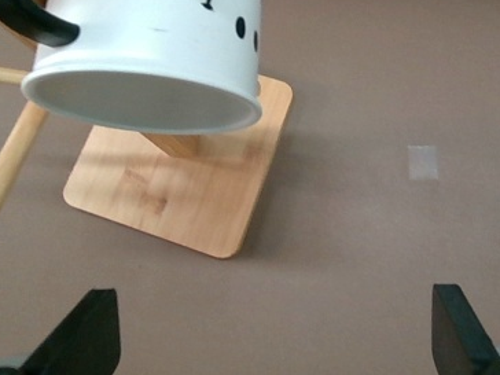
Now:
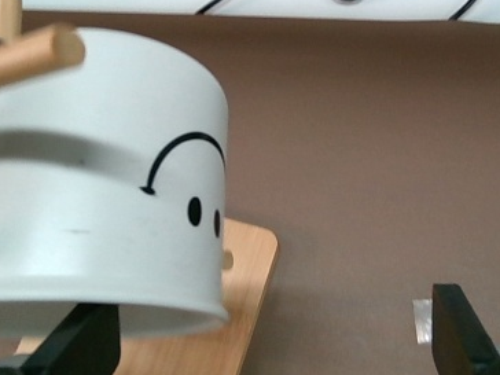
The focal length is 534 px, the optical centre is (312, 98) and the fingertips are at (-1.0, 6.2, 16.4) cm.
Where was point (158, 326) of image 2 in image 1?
[206, 122]
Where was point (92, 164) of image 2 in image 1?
out of view
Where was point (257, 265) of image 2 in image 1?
[274, 111]
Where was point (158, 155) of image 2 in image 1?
out of view
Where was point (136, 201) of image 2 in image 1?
[199, 13]
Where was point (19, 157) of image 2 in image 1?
out of view
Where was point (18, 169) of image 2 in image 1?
out of view
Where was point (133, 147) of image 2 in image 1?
out of view
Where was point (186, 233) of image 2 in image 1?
[234, 42]
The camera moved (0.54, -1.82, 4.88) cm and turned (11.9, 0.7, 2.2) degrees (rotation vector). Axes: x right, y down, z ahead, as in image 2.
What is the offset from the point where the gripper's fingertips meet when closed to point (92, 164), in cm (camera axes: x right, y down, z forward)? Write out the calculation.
Match in image 1: out of view, so can't triangulate
Estimated depth ≈ 14.9 cm
Right of the camera = (x − centre x) × depth ÷ focal length = (92 − 312) × 14.9 ÷ 534 = -6.1 cm
Down from the camera = (y − centre y) × depth ÷ focal length = (164 − 98) × 14.9 ÷ 534 = 1.8 cm
From the fingertips = (right, down, depth) − fingertips = (-6.1, 1.8, 14.9) − (-1.0, 6.2, 16.4) = (-5.1, -4.4, -1.5) cm
Would closing now pinch that exact spot? no
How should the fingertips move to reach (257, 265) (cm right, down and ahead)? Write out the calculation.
Match in image 1: (274, 111)
Lens distortion: small
With the camera's turn undone = (274, 111) rotated by (-11.9, -0.7, -2.2) degrees = (269, 226)
Disparity in y = 226 − 265 = -39 px
Pixels from centre = 226 − 98 = 128 px
Depth = (focal length × move down − pixels from centre × move ahead) ÷ disparity = (534 × (-1.82) − 128 × 4.88) ÷ (-39) = (-971.88 − 624.64) ÷ (-39) = -1596.52 ÷ (-39) = 40.9 cm
Right of the camera = (x − centre x) × depth ÷ focal length = (257 − 312) × 40.9 ÷ 534 = -4.2 cm
Down from the camera = (y − centre y) × depth ÷ focal length = (265 − 98) × 40.9 ÷ 534 = 12.8 cm
From the fingertips = (right, down, depth) − fingertips = (-4.2, 12.8, 40.9) − (-1.0, 6.2, 16.4) = (-3.2, 6.6, 24.5) cm
Would closing now pinch that exact spot? no
